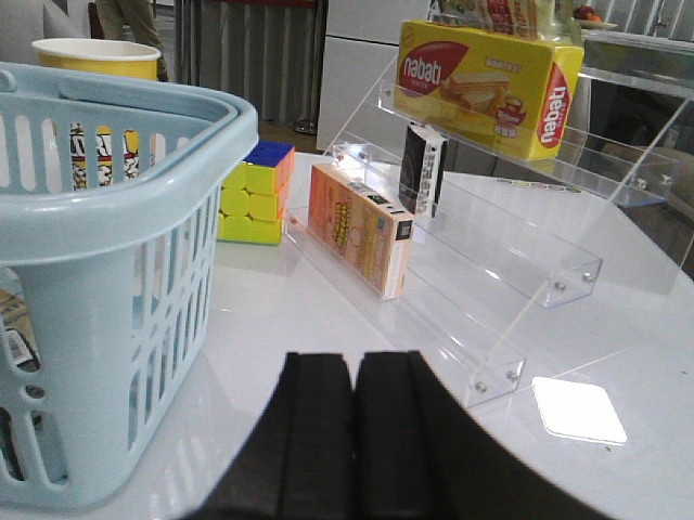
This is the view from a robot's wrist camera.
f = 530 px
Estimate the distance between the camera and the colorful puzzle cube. 54.9 cm
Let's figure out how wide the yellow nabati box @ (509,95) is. 8.8 cm
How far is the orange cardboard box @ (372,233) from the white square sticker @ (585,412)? 22.1 cm
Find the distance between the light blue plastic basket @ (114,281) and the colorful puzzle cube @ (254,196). 34.3 cm
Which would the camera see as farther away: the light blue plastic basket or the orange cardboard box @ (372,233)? The orange cardboard box
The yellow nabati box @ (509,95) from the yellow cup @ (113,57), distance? 36.4 cm
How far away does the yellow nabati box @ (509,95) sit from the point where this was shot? 44.6 cm
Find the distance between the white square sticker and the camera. 39.4 cm
